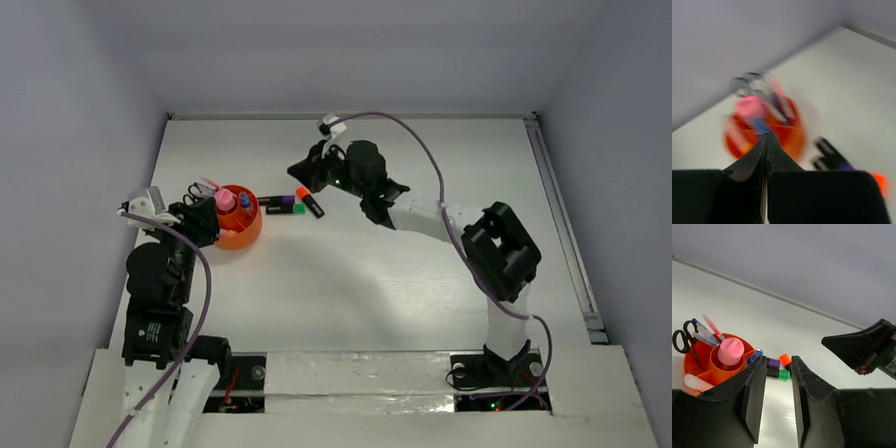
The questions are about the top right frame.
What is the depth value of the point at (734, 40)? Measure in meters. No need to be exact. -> 0.51 meters
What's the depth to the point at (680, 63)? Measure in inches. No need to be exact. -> 19 inches
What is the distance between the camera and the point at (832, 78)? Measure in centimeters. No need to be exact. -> 46 centimeters
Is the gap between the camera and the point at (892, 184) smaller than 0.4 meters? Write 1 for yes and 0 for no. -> 1
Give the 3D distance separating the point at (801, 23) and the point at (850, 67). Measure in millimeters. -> 225 millimeters
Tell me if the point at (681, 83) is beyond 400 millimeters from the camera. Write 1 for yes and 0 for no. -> 1
